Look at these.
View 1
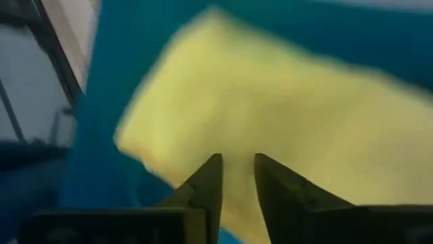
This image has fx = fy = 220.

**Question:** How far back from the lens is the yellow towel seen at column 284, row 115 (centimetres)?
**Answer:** 11.6 cm

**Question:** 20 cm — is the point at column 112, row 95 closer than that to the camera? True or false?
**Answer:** true

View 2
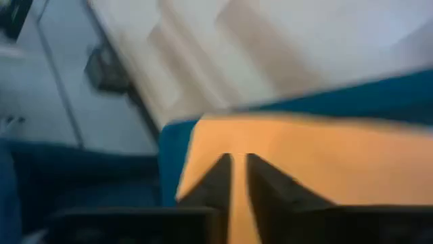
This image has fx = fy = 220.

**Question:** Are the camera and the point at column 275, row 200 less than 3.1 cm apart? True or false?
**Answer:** false

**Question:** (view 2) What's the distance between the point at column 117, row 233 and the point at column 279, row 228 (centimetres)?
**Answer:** 4.8 cm

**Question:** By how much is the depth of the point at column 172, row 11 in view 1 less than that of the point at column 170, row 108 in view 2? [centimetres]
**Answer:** 15.4 cm

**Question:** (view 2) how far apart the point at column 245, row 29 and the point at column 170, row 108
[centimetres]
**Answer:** 13.4 cm

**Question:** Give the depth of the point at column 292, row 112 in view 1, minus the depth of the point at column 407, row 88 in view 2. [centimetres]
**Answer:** -4.7 cm

